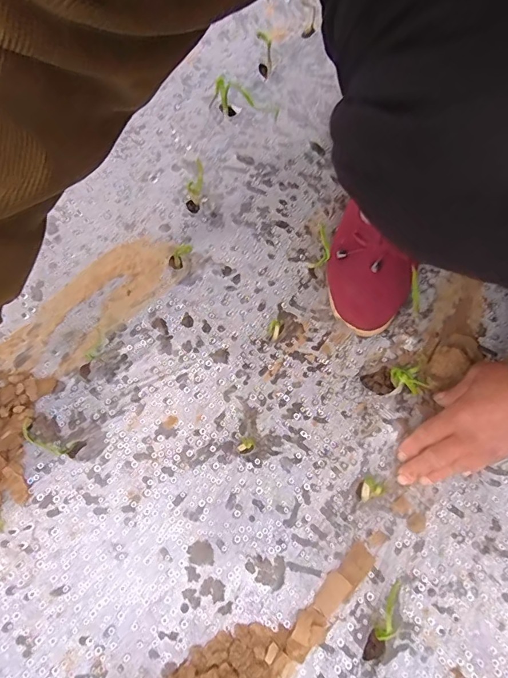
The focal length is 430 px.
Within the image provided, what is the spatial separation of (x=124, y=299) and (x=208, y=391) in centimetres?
12.9

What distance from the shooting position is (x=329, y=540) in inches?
14.91

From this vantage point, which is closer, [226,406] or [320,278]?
[226,406]

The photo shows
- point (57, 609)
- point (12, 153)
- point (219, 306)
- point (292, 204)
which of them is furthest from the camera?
point (292, 204)

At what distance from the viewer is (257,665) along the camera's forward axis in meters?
0.348

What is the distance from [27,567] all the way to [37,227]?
26.9 centimetres

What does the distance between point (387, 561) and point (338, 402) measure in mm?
145

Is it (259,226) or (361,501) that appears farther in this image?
(259,226)

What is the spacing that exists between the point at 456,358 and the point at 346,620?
0.825 feet

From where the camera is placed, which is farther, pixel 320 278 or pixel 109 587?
pixel 320 278

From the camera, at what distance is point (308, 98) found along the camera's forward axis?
520 mm

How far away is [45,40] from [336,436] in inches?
14.16

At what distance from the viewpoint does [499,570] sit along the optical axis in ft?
1.209

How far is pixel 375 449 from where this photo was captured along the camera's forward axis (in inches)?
16.01

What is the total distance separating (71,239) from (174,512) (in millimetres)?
292

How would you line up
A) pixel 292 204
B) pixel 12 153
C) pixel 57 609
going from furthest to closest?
1. pixel 292 204
2. pixel 57 609
3. pixel 12 153

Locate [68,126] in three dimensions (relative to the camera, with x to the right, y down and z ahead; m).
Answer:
(-0.115, -0.131, 0.268)

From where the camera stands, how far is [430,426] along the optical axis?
15.15 inches

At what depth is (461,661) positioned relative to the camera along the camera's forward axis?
34.9 centimetres

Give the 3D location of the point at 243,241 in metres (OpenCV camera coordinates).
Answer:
(-0.011, -0.104, 0.466)

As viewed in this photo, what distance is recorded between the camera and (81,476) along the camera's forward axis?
0.379 m

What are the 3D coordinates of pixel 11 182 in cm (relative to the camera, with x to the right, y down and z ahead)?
(-14.3, -9.2, 25.6)

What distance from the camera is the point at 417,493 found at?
41.0 cm
